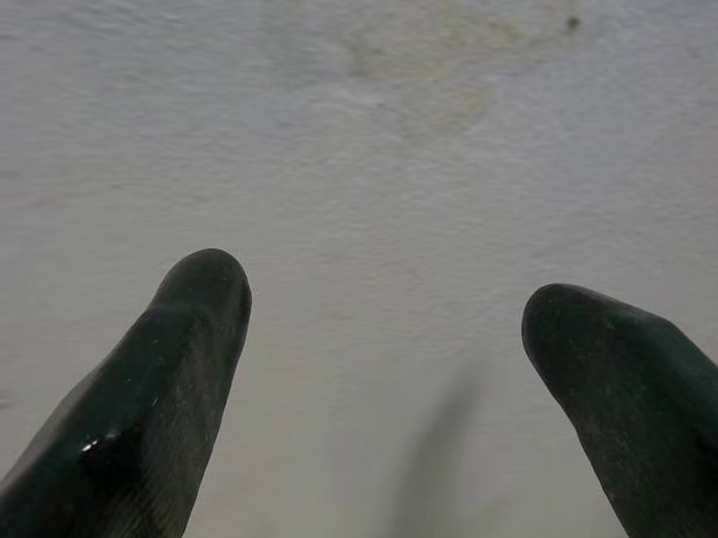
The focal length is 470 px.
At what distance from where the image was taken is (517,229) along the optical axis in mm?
208

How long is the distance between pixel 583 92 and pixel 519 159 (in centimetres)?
3.3

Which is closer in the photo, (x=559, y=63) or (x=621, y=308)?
(x=621, y=308)

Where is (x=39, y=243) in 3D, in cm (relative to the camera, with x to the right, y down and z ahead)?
(-12.2, -1.0, 17.6)

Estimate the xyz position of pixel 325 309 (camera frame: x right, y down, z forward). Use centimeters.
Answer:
(-1.6, 1.9, 21.8)

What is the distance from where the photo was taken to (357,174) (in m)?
0.18

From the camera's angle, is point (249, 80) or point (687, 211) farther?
point (687, 211)

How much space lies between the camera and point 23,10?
0.433ft

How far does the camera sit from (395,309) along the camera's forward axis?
0.23 meters

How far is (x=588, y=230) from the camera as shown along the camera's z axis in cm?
21.6

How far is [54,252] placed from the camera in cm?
17.9

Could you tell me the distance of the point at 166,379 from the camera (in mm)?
62

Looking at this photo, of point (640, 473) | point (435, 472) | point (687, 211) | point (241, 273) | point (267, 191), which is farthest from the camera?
point (435, 472)

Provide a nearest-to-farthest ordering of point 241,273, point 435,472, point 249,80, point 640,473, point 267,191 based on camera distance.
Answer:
1. point 640,473
2. point 241,273
3. point 249,80
4. point 267,191
5. point 435,472

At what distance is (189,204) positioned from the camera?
0.572 feet

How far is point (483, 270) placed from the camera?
0.22 m

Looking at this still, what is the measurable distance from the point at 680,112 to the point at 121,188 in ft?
0.72

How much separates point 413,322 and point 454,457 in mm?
143

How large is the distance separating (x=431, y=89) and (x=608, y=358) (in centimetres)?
12.0

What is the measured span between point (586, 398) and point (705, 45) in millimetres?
164

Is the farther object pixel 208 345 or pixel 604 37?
pixel 604 37

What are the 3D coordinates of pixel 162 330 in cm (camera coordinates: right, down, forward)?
(-2.9, 0.9, 6.9)

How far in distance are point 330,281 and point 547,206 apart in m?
0.10
